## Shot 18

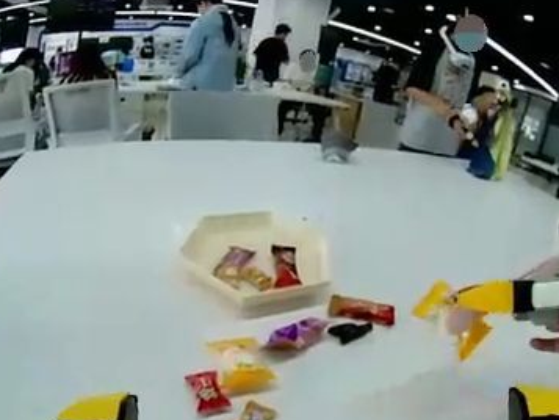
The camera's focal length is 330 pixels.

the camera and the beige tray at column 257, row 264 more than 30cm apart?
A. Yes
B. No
A.
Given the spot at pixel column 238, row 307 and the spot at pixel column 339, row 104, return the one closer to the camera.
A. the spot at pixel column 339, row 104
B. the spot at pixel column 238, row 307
B.
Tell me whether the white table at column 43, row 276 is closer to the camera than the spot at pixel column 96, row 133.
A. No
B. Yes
B.
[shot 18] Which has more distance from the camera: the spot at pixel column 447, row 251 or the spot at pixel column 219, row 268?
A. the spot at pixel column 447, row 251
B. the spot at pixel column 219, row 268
A.
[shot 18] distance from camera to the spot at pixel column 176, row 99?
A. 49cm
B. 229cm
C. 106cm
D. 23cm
C.
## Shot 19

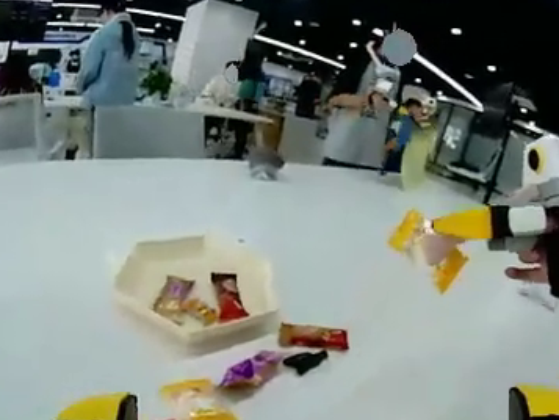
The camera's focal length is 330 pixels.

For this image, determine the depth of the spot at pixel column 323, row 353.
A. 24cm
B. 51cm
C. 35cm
C.
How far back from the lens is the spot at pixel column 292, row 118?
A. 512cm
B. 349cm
A.
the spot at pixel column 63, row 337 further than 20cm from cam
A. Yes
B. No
A.
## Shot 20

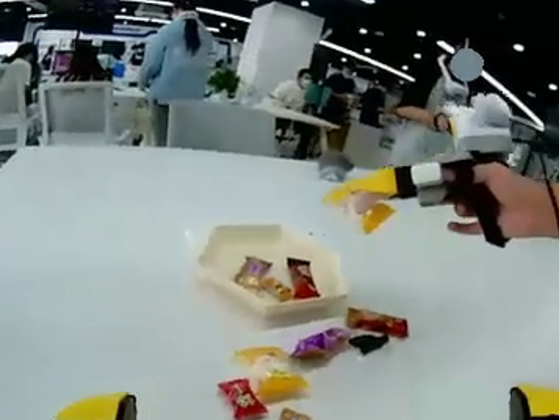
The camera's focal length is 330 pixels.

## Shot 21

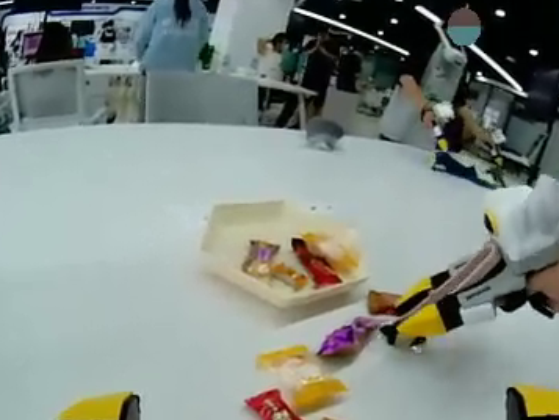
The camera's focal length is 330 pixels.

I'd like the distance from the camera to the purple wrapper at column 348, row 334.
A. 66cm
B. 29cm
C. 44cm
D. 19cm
B.
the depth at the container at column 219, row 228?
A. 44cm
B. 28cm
A.
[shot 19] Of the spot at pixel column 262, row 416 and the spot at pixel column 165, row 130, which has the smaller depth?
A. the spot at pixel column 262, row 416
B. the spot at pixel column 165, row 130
A.
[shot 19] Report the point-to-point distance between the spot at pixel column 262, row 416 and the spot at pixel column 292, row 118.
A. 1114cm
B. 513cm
B.
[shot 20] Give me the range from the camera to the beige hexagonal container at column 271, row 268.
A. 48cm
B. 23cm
A.
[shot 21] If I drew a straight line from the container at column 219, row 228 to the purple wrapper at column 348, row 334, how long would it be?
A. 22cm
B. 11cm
A.
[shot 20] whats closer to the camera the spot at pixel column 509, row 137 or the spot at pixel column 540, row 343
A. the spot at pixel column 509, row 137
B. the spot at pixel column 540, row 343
A.
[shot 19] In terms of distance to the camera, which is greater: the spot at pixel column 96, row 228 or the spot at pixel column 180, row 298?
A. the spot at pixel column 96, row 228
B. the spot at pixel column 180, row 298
A.
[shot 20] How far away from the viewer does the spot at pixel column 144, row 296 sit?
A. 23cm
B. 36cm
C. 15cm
B.
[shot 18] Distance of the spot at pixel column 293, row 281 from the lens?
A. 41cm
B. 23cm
A.
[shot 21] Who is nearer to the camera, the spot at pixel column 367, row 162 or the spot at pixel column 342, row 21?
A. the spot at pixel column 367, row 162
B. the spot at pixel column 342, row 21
A.
